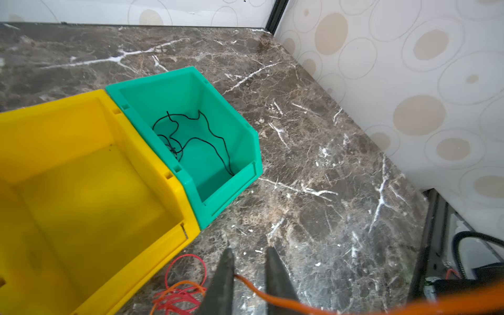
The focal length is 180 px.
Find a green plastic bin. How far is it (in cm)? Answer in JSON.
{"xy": [216, 166], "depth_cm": 28.4}
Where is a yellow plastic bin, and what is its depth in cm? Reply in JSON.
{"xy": [97, 217], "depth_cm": 19.8}
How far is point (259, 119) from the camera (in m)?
0.38
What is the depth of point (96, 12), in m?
0.36
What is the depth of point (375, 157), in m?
0.47
